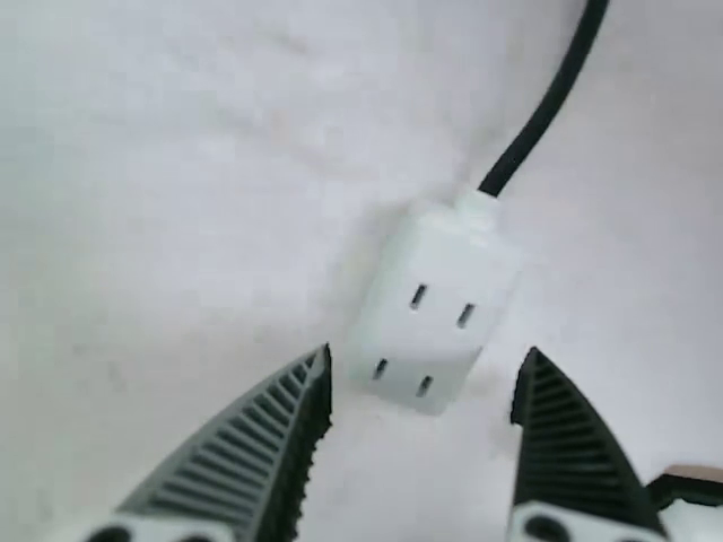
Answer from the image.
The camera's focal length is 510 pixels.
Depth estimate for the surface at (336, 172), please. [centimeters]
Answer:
12.7 centimeters
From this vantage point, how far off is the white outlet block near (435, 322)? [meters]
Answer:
0.123 meters
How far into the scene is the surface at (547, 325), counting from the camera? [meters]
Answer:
0.144 meters
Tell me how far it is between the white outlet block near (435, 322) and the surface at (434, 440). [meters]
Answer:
0.058 meters
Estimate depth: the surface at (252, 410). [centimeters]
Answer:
10.2 centimeters
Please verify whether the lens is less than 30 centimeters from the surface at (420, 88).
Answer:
yes
